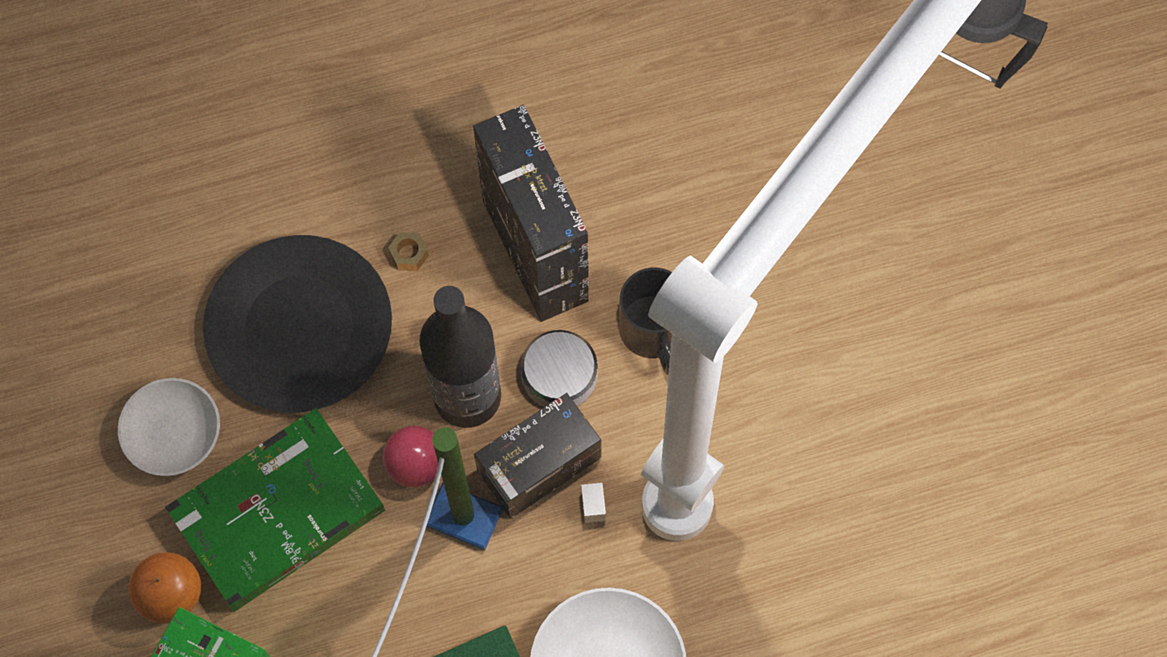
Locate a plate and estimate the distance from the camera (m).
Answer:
[297,323], 2.227 m

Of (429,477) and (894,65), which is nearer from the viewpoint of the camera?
(894,65)

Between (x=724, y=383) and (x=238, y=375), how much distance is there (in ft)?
1.773

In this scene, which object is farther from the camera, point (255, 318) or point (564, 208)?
point (255, 318)

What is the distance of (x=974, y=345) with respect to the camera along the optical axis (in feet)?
7.281

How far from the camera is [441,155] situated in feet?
7.550

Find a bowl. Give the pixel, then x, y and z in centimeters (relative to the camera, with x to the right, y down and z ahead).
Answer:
(168, 427), at (-45.8, 10.9, 218.7)

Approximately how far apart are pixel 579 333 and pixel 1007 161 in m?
0.539

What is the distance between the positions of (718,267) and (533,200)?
0.546 m

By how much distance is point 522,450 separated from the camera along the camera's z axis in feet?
6.905

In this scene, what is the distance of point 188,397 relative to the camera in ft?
7.188

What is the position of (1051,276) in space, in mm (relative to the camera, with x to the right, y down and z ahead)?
(532, -59, 2247)

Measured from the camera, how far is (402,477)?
2.120 metres

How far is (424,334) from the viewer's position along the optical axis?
79.24 inches

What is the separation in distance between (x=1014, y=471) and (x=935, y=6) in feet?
2.292

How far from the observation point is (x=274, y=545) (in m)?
2.114

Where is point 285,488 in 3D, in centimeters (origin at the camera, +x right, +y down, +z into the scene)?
(-32.2, 17.3, 213.5)

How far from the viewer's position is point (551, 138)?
2308mm
